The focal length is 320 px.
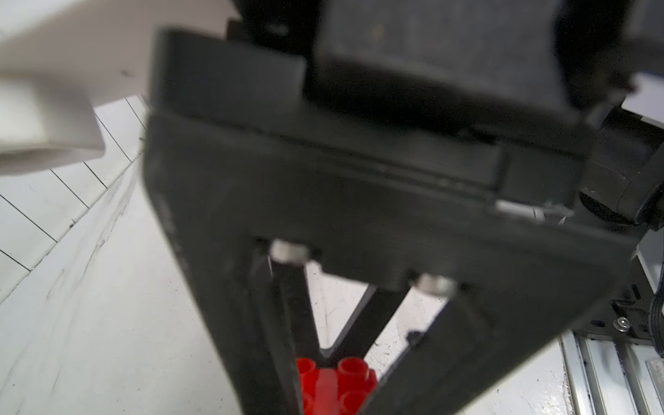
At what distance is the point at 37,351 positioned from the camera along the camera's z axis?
36.3 centimetres

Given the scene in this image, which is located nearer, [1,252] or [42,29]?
[42,29]

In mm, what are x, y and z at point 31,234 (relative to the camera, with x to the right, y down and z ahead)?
(-481, 42, 510)

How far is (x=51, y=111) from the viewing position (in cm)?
7.2

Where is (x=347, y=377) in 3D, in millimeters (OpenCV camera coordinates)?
(5, 46, 88)

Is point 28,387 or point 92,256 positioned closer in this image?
point 28,387

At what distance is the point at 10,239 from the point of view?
1.596 feet

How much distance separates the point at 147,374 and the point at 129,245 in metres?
0.201

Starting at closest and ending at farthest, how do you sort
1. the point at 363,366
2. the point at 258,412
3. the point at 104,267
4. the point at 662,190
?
the point at 258,412
the point at 363,366
the point at 662,190
the point at 104,267

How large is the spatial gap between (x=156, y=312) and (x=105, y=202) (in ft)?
0.880

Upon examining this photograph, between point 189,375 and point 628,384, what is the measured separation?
38.8 centimetres

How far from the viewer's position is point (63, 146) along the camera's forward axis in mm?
73

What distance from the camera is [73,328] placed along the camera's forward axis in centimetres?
37.6

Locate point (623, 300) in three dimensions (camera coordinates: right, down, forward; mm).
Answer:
(255, 76, 273)

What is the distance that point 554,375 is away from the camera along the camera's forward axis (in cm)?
25.7

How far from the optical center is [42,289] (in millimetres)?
428

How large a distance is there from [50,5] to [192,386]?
12.85 inches

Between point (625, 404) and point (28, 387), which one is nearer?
point (625, 404)

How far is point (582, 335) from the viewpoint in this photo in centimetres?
27.2

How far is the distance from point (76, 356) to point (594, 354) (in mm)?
523

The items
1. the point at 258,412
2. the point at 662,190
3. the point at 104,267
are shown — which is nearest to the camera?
the point at 258,412

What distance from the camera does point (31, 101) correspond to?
0.224 feet

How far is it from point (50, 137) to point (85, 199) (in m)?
0.605
